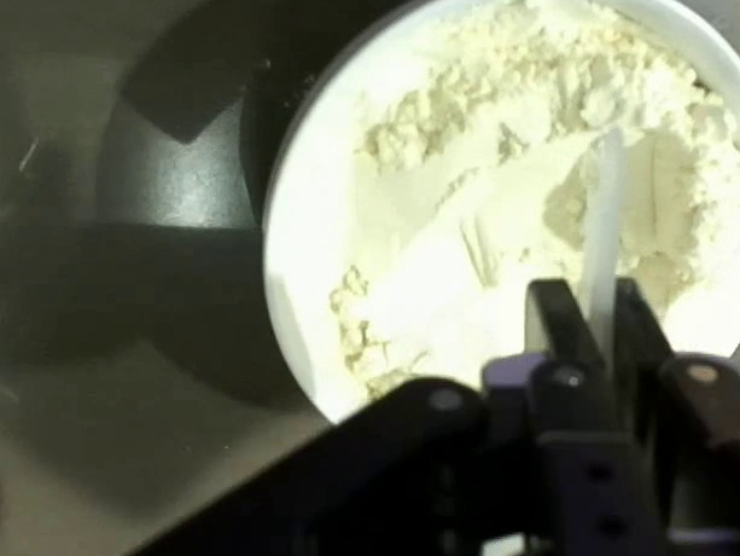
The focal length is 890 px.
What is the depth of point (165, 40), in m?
0.283
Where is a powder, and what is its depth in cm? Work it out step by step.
Location: (551, 71)
Endpoints: (351, 242), (722, 103)
Span in the image = sqrt((722 - 351)^2 + (242 - 103)^2) = 396 px
Physical span: about 11.9 cm
Distance = focal length * physical span / span in the image = 890 * 11.9 / 396 = 26.7 cm
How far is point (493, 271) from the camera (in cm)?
28.6
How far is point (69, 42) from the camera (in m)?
0.276
